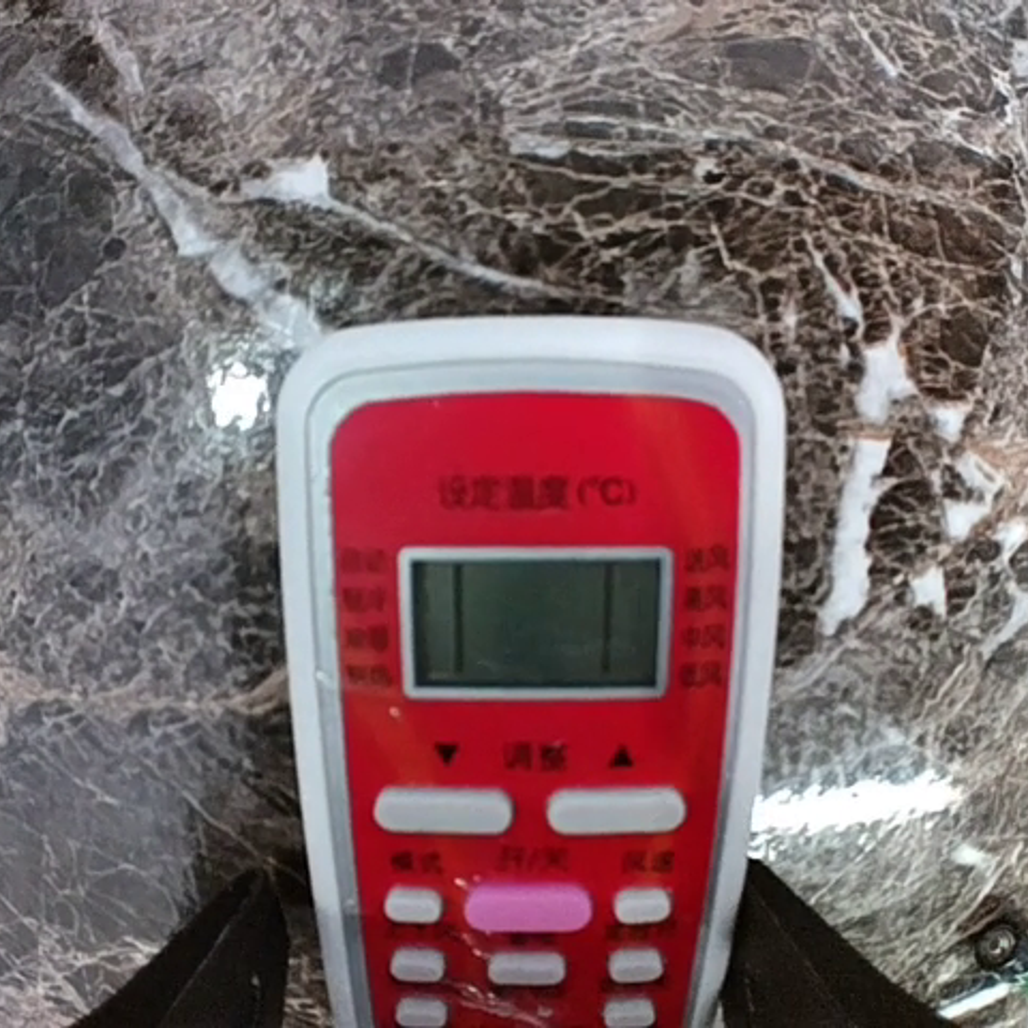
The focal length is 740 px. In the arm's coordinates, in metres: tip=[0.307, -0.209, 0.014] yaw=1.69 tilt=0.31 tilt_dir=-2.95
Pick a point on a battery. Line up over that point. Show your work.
Battery: pixel (1009, 951)
Where the gripper would land: (503, 906)
Offset right in the picture ≈ 0.087 m
Offset up in the picture ≈ -0.021 m
Picture right, in the arm's axes = (cos(yaw), sin(yaw)) = (cos(1.69), sin(1.69)) = (-0.119, 0.993)
Picture up, in the arm's axes = (-sin(yaw), cos(yaw)) = (-0.993, -0.119)
Move = offset right × picture right + offset up × picture up = 0.087 × (-0.119, 0.993) + (-0.021) × (-0.993, -0.119) = (0.011, 0.089) m
Target = tip + move = (0.307, -0.209) + (0.011, 0.089) = (0.318, -0.120) m
Length of the move = √(0.011² + 0.089²) = 0.090 m
Lined up before moving (within 0.02 m)? 0.090 ≥ 0.02, so no
